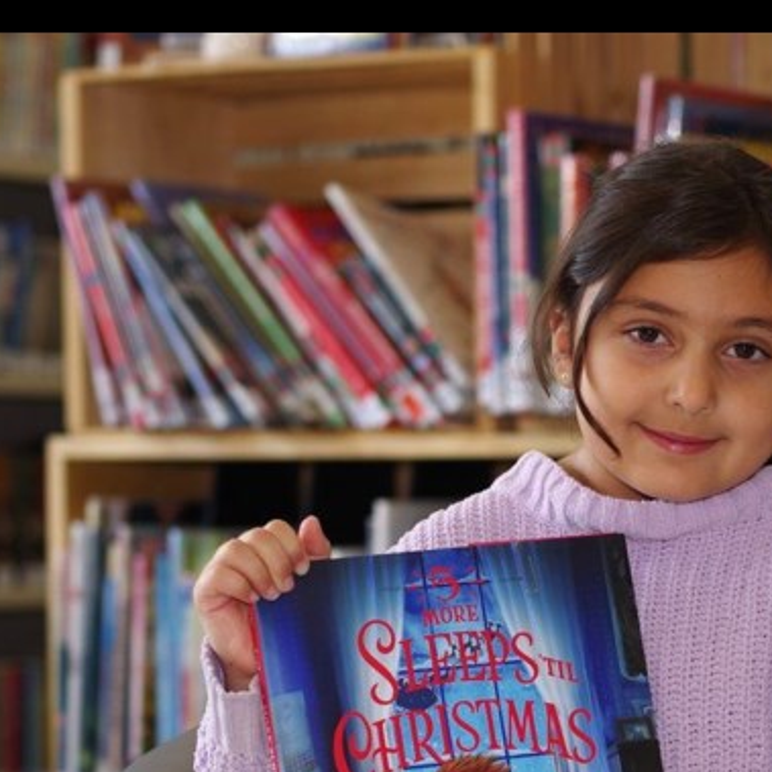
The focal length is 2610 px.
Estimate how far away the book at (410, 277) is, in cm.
292.4
